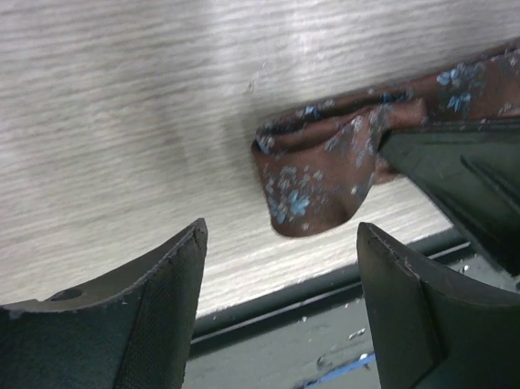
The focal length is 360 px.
(1) fingertips to the fabric at <320, 164> under 60 millimeters? Answer yes or no.
Solution: yes
